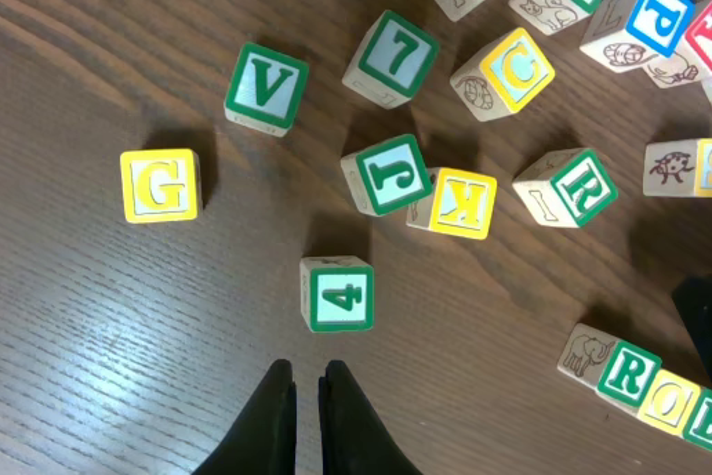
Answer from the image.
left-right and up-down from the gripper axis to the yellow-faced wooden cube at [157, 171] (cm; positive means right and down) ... (-6, -1)
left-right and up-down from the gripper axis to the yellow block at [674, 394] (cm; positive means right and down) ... (20, 11)
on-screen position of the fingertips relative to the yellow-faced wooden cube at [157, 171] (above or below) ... below
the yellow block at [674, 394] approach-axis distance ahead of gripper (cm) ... 10
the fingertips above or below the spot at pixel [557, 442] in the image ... above
